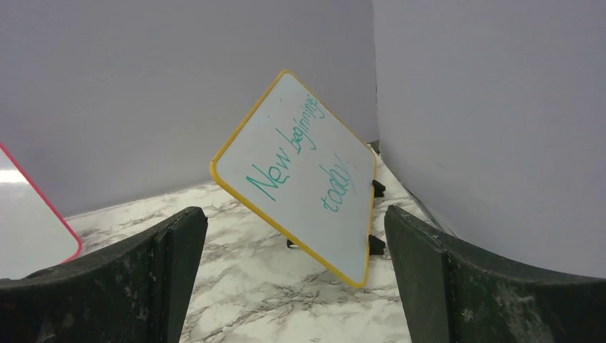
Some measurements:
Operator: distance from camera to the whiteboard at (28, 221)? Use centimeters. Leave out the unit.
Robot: 57.1
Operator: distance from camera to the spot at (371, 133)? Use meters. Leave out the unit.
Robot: 0.819
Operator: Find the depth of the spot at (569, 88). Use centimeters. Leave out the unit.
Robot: 28.9
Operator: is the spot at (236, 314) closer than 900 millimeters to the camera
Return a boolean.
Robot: true
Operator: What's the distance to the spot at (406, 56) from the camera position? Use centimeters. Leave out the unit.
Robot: 56.9
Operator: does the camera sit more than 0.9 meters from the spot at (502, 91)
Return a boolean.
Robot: false
